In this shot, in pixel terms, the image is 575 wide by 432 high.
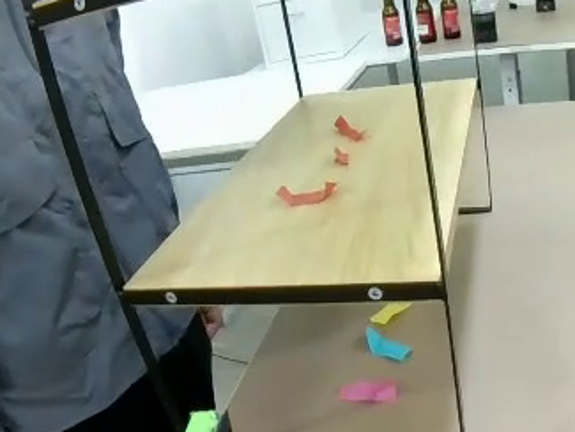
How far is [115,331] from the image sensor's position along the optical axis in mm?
628

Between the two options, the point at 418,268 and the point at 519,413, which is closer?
the point at 418,268

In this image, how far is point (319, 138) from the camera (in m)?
0.56

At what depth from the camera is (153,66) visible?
2.29 m

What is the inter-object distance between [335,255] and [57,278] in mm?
314

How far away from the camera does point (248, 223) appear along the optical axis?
0.44 meters

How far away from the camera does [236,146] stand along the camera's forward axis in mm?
1185

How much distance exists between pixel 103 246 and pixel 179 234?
0.07 m

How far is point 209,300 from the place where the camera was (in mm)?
376

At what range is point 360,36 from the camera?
7.807ft

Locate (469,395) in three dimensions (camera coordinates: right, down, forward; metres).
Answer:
(0.137, 0.137, 0.462)

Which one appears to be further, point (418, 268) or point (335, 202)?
point (335, 202)

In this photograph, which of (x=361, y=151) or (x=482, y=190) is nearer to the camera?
(x=361, y=151)

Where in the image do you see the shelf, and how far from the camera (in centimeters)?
(306, 241), 39.5 centimeters

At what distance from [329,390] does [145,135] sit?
1.231 feet

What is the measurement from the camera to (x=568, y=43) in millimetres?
1645

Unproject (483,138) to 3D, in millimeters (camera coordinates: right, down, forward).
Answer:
(284, -113, 902)

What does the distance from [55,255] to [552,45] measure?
154.7 cm
